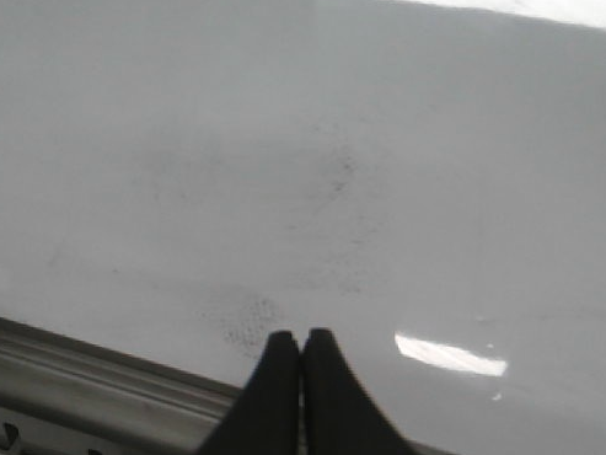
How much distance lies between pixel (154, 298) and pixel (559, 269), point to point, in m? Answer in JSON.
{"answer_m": 0.104}
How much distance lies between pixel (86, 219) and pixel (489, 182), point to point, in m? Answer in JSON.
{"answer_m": 0.107}
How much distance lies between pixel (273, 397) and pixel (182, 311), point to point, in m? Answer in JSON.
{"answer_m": 0.073}
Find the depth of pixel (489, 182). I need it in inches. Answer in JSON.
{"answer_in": 6.1}
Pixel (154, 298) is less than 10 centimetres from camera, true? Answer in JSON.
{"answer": false}
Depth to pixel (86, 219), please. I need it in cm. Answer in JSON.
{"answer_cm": 16.3}
